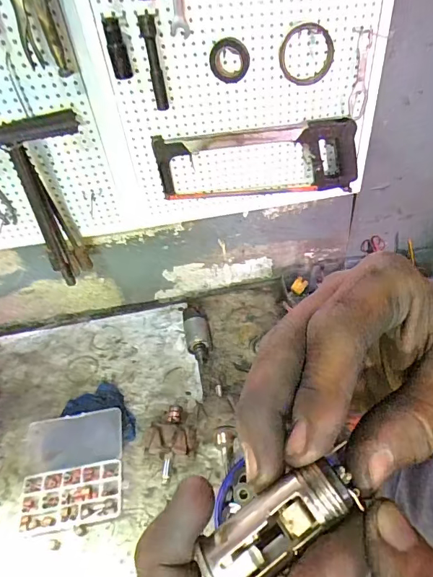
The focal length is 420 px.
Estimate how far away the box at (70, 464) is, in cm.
79.3
